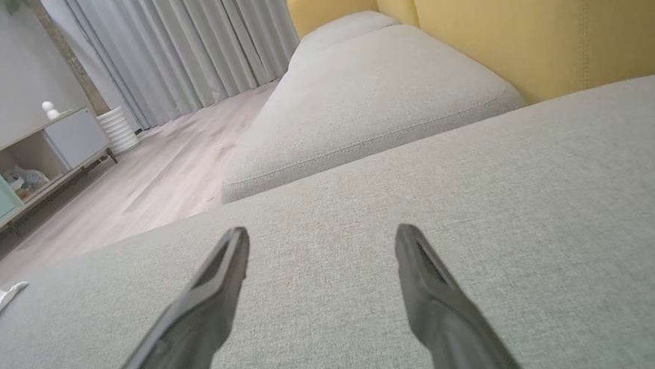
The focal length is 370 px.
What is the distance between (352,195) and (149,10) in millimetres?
3835

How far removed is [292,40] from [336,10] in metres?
0.957

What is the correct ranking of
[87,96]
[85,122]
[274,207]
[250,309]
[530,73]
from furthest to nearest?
1. [87,96]
2. [85,122]
3. [530,73]
4. [274,207]
5. [250,309]

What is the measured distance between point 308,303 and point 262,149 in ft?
1.588

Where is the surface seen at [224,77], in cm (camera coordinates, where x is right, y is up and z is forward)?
(-101.9, 105.3, 366.1)

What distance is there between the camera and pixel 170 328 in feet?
0.224

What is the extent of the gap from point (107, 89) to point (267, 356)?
4122mm

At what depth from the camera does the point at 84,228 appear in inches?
71.42

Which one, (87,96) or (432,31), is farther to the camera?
(87,96)

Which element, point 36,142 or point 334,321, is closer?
point 334,321

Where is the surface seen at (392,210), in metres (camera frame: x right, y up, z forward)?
(0.055, -0.022, 0.310)

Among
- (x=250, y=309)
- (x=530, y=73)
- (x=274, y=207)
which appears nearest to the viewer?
(x=250, y=309)

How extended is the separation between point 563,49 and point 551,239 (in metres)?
0.444

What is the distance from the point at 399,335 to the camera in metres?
0.203

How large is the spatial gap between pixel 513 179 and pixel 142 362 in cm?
29.8

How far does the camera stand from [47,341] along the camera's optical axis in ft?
1.047

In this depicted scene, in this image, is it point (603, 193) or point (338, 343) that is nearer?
point (338, 343)

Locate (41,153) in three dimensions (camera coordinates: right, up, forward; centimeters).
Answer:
(-193.1, 21.1, 239.3)

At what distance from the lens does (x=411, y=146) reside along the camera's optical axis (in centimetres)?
44.8

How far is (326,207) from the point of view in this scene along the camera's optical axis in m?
0.355

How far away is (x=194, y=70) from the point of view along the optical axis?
3633 millimetres

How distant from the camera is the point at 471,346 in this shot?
69mm

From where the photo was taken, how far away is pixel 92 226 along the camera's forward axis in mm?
1793
